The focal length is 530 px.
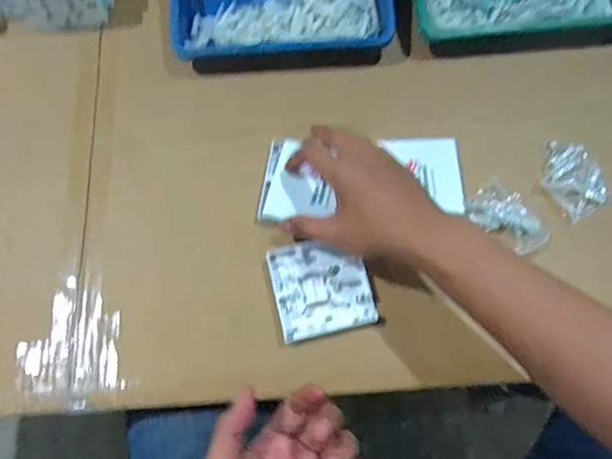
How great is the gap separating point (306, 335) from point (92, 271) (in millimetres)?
220

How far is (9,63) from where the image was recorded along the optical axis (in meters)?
0.61

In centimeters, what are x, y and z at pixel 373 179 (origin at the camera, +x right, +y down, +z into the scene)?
(5.5, -4.1, 43.3)

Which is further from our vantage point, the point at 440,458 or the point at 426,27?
the point at 440,458

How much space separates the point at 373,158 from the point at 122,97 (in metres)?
0.30

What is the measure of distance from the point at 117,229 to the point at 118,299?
0.234 feet

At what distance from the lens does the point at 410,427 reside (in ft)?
3.67

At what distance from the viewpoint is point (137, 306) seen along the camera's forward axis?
50.3cm

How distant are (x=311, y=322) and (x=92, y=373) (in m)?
0.20

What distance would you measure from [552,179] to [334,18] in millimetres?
285

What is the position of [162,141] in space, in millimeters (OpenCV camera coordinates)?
(-150, -92, 553)

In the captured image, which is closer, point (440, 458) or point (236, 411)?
point (236, 411)

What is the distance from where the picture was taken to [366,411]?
1.10m

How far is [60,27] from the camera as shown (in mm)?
608

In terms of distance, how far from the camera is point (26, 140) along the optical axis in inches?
22.44

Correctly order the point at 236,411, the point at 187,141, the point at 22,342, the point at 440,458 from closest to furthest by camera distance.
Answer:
the point at 236,411 → the point at 22,342 → the point at 187,141 → the point at 440,458

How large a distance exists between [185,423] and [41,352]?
151 mm

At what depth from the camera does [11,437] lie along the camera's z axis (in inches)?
44.50

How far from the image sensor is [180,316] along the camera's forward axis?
0.50 meters

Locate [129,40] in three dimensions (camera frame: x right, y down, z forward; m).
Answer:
(-0.203, -0.218, 0.610)

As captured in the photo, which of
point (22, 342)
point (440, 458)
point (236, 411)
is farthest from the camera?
point (440, 458)

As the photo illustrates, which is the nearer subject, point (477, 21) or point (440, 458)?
point (477, 21)

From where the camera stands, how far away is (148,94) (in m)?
0.58
